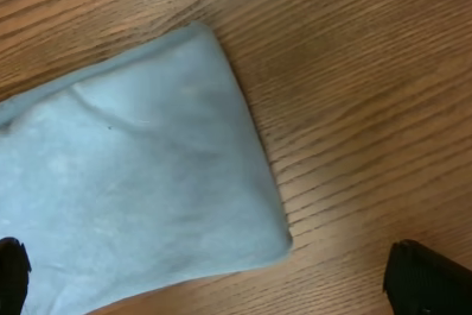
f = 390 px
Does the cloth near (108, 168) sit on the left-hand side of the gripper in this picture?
yes
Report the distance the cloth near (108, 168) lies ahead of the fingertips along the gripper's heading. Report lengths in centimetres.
11.3 centimetres
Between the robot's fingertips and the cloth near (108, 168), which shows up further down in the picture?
the robot's fingertips
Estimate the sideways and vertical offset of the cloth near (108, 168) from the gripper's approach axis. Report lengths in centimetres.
5.6 centimetres to the left, 4.4 centimetres down
